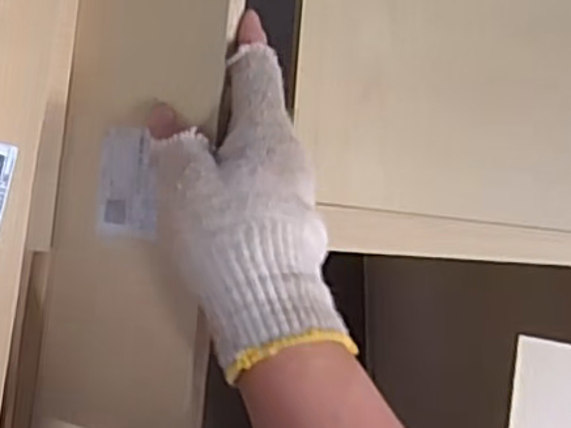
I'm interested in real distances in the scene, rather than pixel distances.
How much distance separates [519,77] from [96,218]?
0.275m

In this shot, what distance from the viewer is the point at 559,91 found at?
1.703ft

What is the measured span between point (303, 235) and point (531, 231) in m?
0.219

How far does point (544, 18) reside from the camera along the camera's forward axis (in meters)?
0.515

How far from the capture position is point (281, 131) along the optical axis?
15.19 inches

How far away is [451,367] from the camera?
759 mm

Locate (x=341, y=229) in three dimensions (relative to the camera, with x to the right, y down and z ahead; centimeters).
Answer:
(3.0, 0.8, 48.1)

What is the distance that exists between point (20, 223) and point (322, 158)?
181 mm

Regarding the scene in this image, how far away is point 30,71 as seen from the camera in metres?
0.401

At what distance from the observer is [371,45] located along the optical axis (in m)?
0.479

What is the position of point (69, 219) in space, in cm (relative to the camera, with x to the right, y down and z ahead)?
(-12.5, 0.3, 43.7)

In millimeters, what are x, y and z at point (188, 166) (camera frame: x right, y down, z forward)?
(-48, -23, 371)

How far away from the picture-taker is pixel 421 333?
79.0 centimetres

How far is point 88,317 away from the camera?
16.96 inches

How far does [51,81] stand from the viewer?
1.354ft
